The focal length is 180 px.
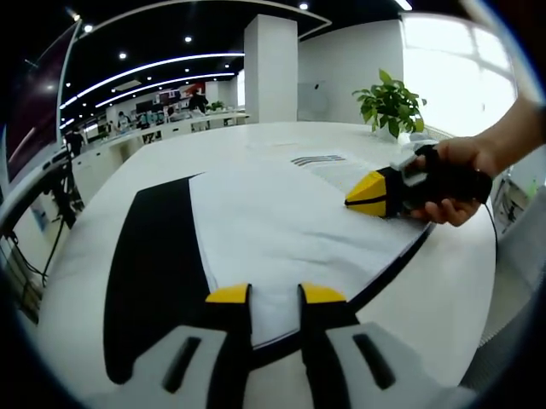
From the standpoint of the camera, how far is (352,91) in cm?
229.7

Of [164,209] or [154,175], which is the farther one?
[154,175]

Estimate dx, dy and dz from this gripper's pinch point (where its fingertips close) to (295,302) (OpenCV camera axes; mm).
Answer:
(11, 9, -5)

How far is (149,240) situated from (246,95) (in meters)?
3.24

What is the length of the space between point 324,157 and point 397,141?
666 millimetres

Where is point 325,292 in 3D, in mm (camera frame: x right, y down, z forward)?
(30, 53, 95)

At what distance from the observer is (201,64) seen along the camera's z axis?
4.34 meters

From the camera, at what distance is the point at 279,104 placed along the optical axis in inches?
103.67

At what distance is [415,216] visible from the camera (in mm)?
164

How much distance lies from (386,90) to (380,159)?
558 mm

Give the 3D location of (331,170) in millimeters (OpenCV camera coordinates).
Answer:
(99, -59, 299)

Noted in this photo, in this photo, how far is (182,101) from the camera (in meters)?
3.64

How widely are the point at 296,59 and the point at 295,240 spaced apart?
10.833 ft

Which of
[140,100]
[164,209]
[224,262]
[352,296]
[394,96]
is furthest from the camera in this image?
[140,100]

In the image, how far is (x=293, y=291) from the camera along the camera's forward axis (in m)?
0.12

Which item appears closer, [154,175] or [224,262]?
[224,262]

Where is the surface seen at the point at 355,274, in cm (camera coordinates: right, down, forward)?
(6.4, 5.6, 12.5)

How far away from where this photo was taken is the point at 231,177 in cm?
29.2

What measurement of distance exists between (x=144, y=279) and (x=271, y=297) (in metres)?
0.12

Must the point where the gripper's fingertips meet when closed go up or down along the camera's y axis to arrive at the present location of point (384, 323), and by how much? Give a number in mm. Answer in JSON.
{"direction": "down", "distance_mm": 27}

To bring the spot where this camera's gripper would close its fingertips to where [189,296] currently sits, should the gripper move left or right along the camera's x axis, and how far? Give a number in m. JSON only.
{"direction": "left", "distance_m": 0.069}

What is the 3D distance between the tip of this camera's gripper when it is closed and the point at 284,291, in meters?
0.007

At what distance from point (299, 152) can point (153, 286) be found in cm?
36.8

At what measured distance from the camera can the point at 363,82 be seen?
2.07 m

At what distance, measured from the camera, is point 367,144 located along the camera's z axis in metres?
0.57

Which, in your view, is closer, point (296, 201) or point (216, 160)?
point (296, 201)

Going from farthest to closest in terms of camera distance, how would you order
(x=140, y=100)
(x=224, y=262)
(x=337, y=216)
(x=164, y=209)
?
(x=140, y=100) > (x=164, y=209) > (x=337, y=216) > (x=224, y=262)
